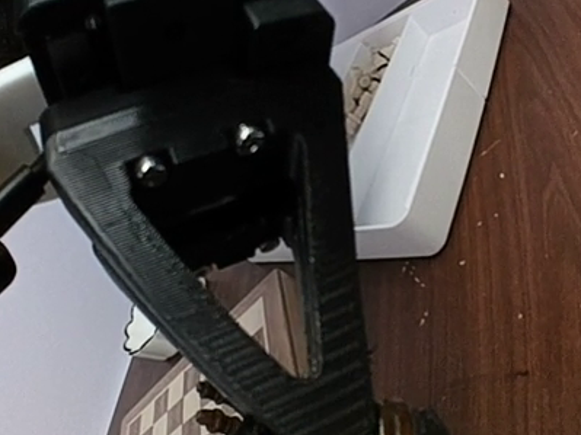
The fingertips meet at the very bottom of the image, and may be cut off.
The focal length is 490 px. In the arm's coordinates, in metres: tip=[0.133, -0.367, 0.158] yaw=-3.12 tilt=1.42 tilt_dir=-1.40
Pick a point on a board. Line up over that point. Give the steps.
Board: pixel (171, 432)
Spot straight below the gripper: (341, 431)
Error right in the image ≈ -0.330 m
Error up in the image ≈ 0.127 m
Image right, in the arm's axes = (cos(yaw), sin(yaw)) = (cos(-3.12), sin(-3.12)) = (-1.000, -0.022)
Image up, in the arm's axes = (-sin(yaw), cos(yaw)) = (0.022, -1.000)
Move = error right · image right + error up · image up = -0.330 · (-1.000, -0.022) + 0.127 · (0.022, -1.000) = (0.333, -0.120) m
Goal = tip + move = (0.133, -0.367) + (0.333, -0.120) = (0.466, -0.487) m
Distance to move = √(0.333² + (-0.120)²) = 0.354 m
Lined up before the move (within 0.02 m)? 0.354 ≥ 0.02, so no
